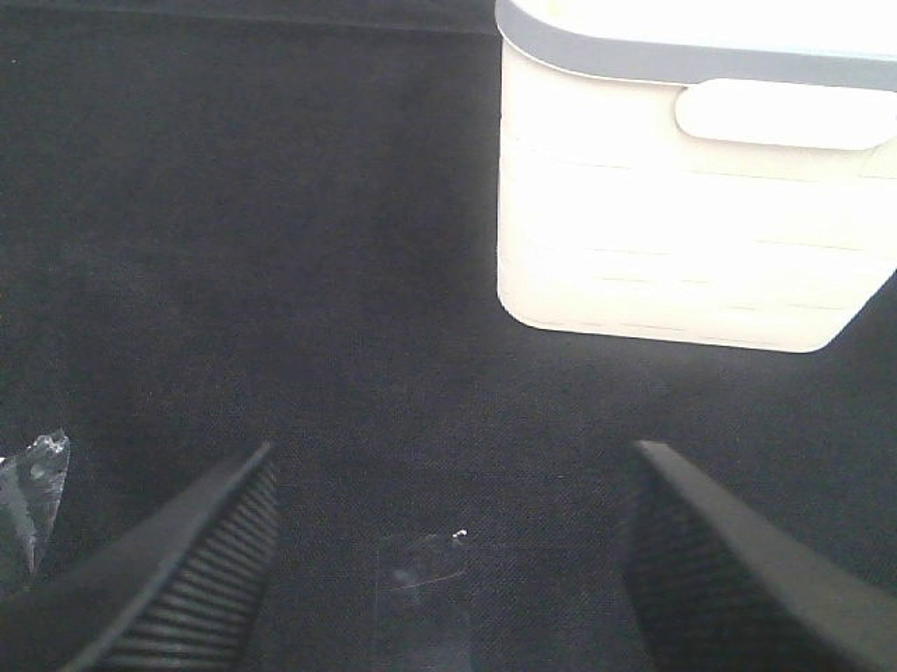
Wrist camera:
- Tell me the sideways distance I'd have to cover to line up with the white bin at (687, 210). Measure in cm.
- Approximately 12.1 centimetres right.
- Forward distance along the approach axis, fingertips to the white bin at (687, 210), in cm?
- I'd say 23.5 centimetres.
